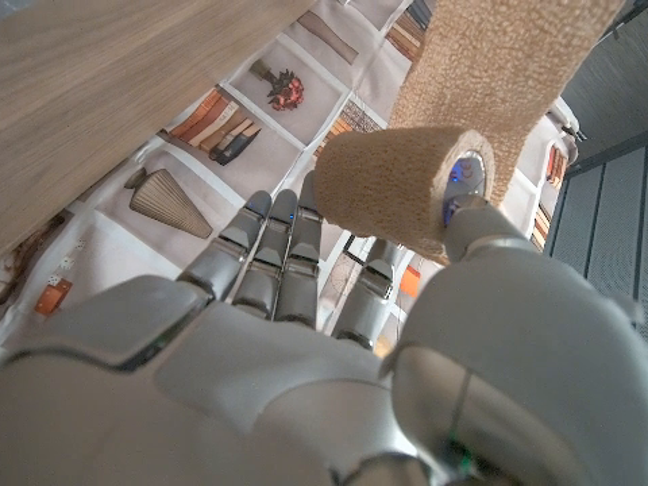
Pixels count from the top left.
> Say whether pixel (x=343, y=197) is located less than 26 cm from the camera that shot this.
yes
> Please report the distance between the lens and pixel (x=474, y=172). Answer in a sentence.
Relative to the camera, pixel (x=474, y=172) sits at a depth of 11 cm.
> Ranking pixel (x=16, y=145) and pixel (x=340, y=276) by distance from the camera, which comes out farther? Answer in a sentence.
For pixel (x=16, y=145) versus pixel (x=340, y=276), the deeper object is pixel (x=340, y=276).
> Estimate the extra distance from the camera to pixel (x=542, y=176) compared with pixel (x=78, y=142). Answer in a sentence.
The distance from the camera to pixel (x=542, y=176) minus the distance to pixel (x=78, y=142) comes out to 53 cm.
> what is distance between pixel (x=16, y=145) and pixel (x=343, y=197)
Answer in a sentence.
distance from pixel (x=16, y=145) to pixel (x=343, y=197) is roughly 36 cm
